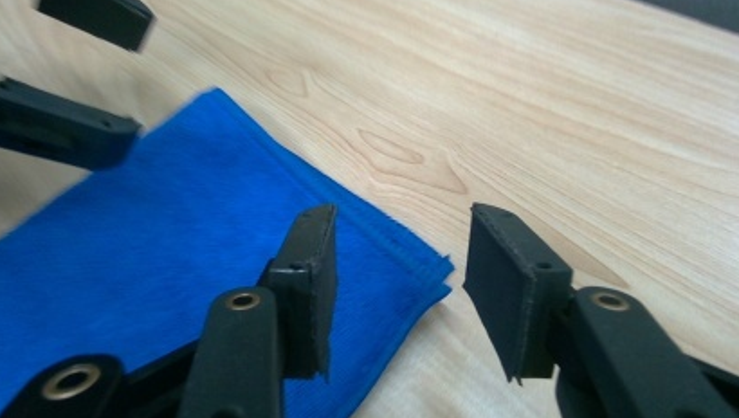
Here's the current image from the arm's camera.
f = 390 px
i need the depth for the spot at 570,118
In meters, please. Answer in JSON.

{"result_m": 0.196}

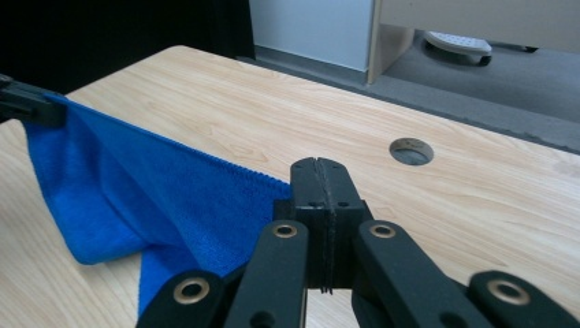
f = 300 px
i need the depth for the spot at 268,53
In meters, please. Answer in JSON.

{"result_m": 1.907}

